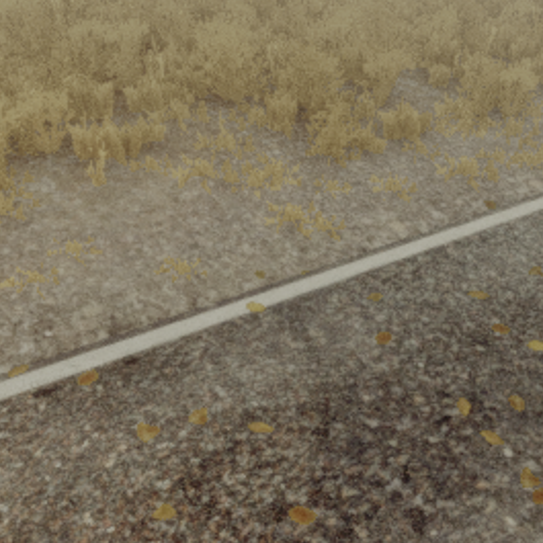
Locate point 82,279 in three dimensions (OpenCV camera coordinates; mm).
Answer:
(-1473, 112, 5523)

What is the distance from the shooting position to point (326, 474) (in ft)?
12.7

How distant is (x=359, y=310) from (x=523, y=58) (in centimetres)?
592

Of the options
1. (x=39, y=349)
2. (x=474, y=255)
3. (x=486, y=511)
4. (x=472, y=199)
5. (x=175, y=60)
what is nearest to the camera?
(x=486, y=511)

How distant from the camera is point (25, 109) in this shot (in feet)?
21.3

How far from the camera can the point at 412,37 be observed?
10.1 meters

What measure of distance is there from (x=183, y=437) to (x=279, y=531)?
35.4 inches

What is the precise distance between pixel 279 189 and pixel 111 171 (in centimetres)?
162

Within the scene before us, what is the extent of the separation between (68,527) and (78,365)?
4.20 feet

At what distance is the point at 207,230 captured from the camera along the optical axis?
616cm

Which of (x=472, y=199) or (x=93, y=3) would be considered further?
(x=93, y=3)

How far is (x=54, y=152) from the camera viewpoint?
695 centimetres

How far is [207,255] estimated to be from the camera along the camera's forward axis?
5884 mm

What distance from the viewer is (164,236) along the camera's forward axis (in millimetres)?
6045

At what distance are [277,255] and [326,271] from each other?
0.54 m

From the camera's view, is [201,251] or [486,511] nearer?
[486,511]

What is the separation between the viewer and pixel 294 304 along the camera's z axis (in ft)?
17.1

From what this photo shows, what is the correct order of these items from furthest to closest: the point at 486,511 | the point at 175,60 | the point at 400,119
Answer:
1. the point at 175,60
2. the point at 400,119
3. the point at 486,511

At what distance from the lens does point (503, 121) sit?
8.42 meters

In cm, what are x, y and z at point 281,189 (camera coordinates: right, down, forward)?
(14, -77, 678)

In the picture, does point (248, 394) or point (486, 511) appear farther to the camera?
point (248, 394)

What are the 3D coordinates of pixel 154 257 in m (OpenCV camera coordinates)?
(-0.95, -0.08, 5.81)

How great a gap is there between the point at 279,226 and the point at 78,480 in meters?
3.13
